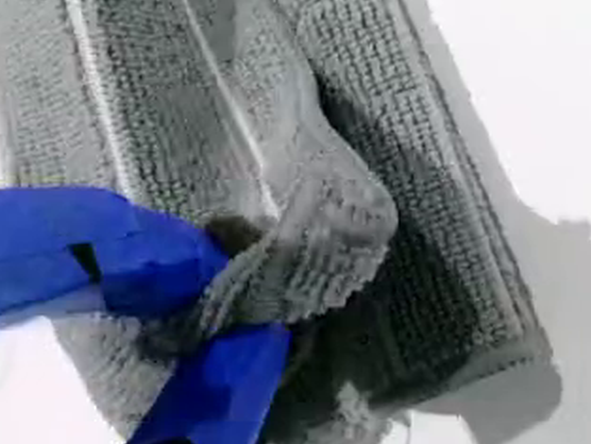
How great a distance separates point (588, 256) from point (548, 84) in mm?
30

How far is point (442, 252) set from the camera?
15.1 centimetres

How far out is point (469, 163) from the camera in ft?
0.50

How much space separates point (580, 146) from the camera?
5.63 inches

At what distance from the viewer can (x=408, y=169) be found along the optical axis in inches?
5.99

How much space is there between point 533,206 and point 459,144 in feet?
0.06

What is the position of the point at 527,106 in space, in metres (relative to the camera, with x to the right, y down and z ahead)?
(0.041, -0.020, 0.148)

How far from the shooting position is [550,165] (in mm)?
147

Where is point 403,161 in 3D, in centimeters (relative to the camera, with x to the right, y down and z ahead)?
(1.9, -1.1, 15.2)

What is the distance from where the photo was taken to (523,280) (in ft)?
0.49

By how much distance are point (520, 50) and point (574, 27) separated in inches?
0.40

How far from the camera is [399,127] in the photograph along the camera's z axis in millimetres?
153

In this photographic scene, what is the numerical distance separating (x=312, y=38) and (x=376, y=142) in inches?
0.89

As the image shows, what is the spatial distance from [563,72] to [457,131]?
2.1 centimetres

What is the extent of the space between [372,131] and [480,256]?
3.0cm

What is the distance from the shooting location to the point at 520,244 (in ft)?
0.50

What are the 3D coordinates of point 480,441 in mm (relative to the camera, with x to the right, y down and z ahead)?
(37, 43, 166)

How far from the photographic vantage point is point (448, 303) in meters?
0.15
